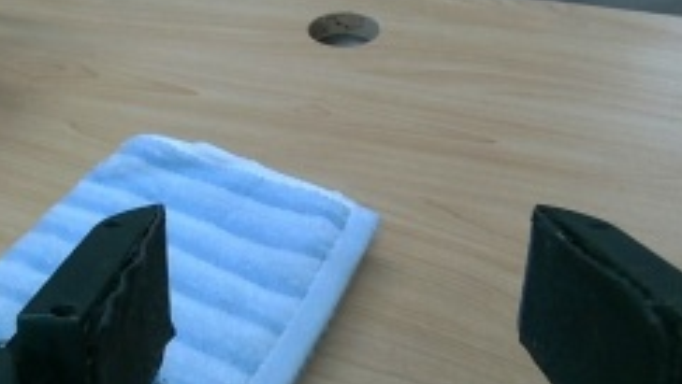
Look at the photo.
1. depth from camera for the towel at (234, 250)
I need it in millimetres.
approx. 250 millimeters
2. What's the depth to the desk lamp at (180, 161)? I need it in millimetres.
can't see any desk lamp
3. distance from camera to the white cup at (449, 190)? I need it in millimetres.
white cup not visible
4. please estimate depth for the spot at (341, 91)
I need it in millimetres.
approx. 368 millimeters
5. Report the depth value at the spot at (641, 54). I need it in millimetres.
approx. 400 millimeters
